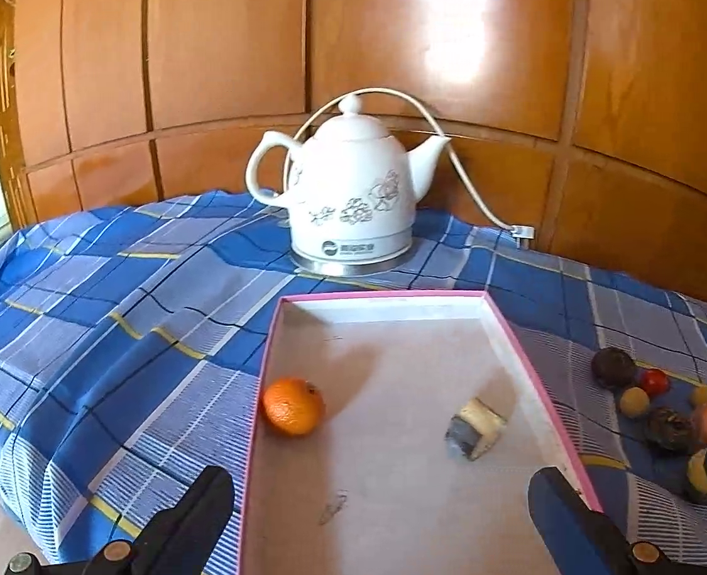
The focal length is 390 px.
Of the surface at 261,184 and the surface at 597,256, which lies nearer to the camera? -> The surface at 597,256
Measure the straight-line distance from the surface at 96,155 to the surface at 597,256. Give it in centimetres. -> About 109.7 cm
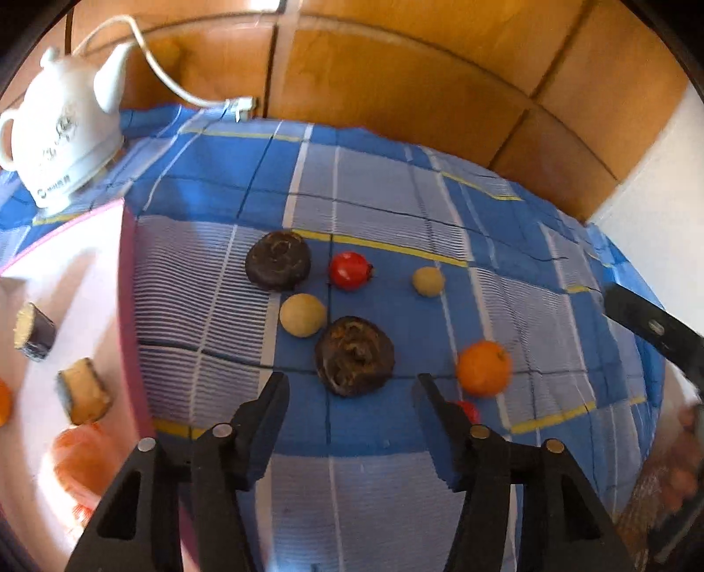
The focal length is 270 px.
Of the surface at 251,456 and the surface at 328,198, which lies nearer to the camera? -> The surface at 251,456
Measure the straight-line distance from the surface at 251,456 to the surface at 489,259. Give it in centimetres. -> About 27.5 cm
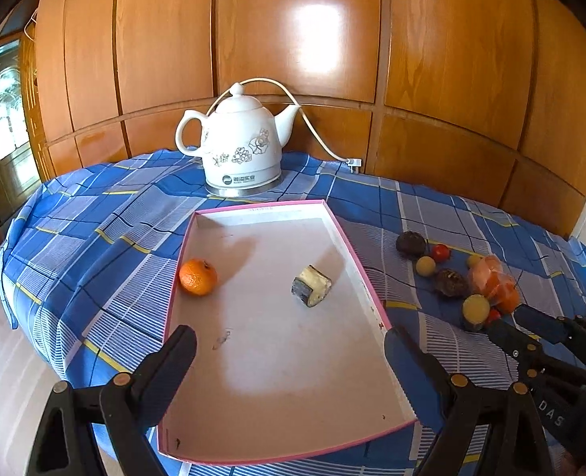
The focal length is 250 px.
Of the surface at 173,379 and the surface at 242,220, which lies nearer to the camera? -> The surface at 173,379
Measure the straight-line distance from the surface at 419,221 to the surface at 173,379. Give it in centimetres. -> About 41.6 cm
